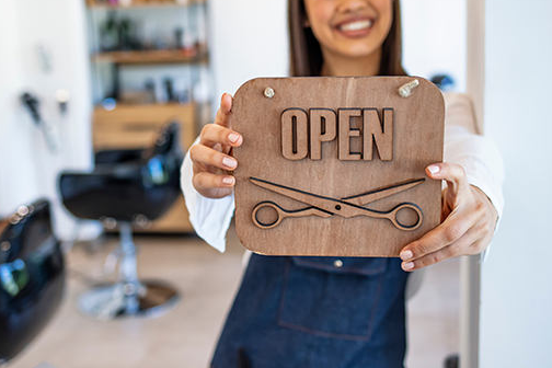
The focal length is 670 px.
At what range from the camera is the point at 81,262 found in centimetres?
428

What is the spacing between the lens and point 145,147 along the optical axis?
14.4ft

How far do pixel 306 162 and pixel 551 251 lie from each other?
501 mm

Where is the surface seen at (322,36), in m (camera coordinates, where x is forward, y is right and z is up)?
(1.23, 0.09, 0.27)

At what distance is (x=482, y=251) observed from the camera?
3.20 feet

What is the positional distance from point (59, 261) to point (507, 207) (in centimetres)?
160

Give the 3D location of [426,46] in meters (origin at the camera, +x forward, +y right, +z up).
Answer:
(4.09, 0.91, 0.83)

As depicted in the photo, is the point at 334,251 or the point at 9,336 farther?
the point at 9,336

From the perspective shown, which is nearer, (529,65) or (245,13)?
(529,65)

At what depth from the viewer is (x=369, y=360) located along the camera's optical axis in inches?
49.7

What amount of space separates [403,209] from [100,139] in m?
3.94

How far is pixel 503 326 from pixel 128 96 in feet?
12.9

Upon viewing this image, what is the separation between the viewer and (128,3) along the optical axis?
176 inches

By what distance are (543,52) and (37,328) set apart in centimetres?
176

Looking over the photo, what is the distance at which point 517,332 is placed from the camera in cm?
114

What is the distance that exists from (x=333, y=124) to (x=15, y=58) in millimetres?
3982

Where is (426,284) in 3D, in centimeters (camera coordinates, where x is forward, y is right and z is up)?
(394, 87, -58)

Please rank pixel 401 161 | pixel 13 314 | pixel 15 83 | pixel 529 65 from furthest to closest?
1. pixel 15 83
2. pixel 13 314
3. pixel 529 65
4. pixel 401 161

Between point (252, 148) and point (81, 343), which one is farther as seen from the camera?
point (81, 343)

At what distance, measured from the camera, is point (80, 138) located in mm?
4442

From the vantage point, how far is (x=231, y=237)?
5.09 m

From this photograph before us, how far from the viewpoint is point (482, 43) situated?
1.09m

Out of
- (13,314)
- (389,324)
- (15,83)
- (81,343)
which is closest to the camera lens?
(389,324)
